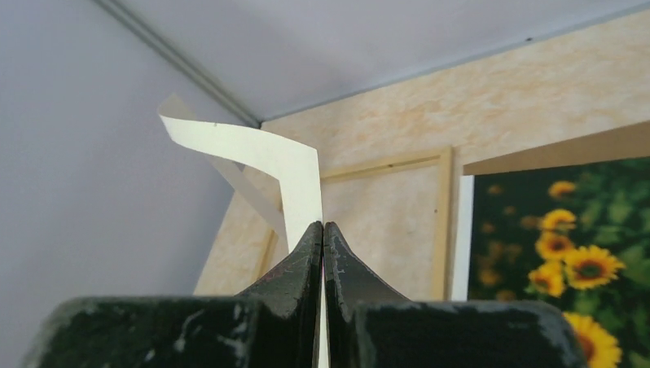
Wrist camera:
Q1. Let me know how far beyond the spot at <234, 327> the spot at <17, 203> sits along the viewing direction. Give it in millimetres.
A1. About 532 millimeters.

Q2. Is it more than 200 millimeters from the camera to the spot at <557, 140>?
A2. Yes

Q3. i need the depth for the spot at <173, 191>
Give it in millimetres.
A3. It's roughly 764 millimeters from the lens.

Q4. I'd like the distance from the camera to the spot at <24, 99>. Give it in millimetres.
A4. About 582 millimeters from the camera.

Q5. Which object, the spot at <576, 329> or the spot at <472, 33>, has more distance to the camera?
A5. The spot at <472, 33> is further away.

